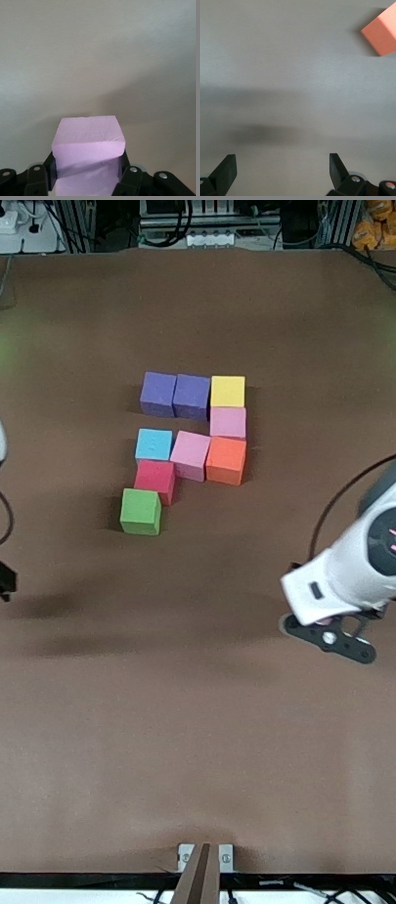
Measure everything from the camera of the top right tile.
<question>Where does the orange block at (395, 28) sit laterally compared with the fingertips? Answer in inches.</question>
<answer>6.1 in to the right</answer>
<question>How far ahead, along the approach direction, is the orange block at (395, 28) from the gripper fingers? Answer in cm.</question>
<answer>Approximately 7.6 cm</answer>
